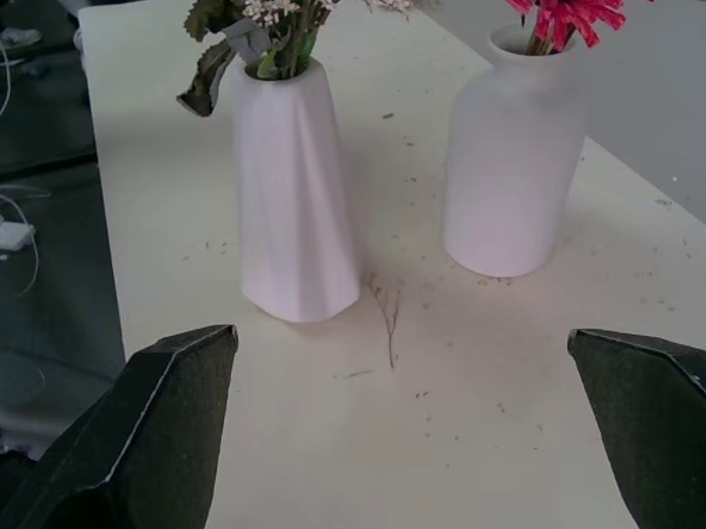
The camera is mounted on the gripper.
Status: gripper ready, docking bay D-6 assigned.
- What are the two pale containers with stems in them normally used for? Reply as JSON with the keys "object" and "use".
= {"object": "vase", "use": "holding flowers"}
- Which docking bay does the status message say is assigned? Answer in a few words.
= Docking bay D-6
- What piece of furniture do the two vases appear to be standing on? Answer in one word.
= Table
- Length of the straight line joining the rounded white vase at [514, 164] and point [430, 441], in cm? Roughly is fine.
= 15
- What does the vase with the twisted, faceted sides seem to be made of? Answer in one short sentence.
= It seems to be made of ceramic with a matte finish.
